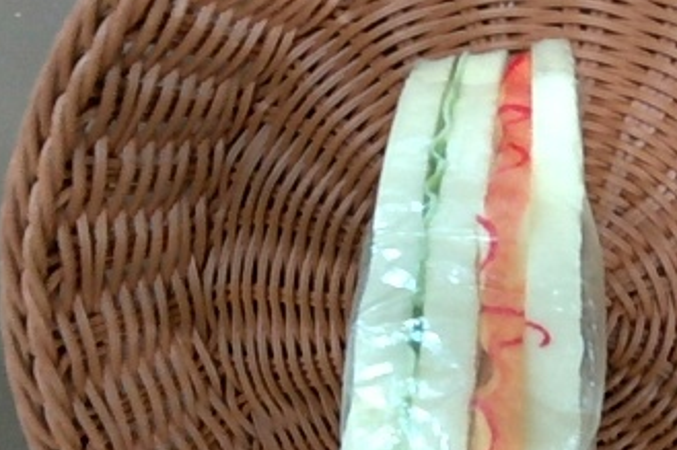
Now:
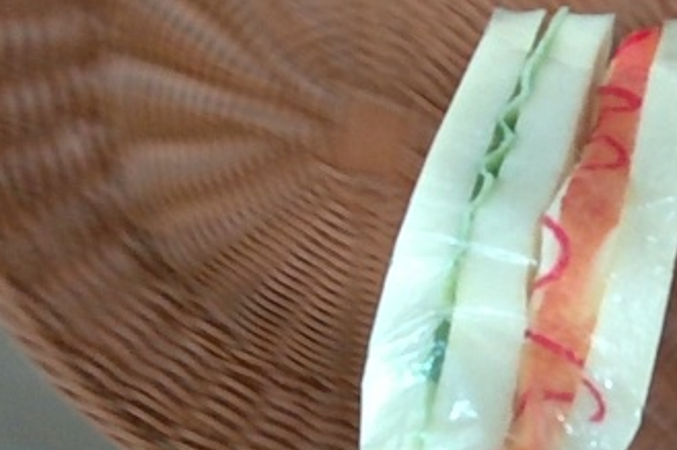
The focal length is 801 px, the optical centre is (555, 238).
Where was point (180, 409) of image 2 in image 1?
out of view
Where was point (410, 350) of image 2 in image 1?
moved
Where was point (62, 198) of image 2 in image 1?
[143, 278]
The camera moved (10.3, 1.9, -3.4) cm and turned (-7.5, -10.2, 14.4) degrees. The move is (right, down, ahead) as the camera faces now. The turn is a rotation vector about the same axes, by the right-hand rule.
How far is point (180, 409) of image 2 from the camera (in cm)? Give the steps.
In image 1: out of view, so can't triangulate
Depth ≈ 29.9 cm
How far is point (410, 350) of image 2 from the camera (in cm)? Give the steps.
In image 1: it moved, so can't triangulate
Depth ≈ 13.5 cm
